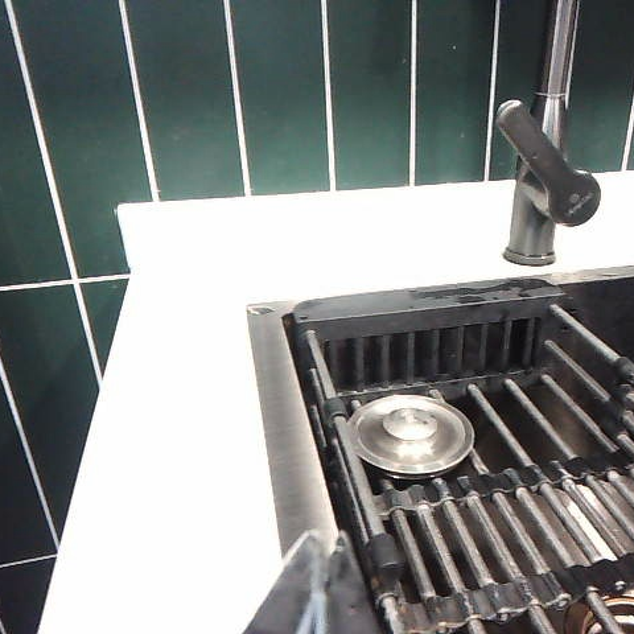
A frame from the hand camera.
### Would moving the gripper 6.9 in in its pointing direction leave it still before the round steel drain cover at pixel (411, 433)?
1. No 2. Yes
2

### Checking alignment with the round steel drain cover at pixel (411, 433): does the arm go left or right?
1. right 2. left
1

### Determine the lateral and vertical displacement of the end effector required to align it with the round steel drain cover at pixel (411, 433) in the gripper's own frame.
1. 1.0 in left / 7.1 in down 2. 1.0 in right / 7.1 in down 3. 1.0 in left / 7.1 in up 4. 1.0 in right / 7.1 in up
2

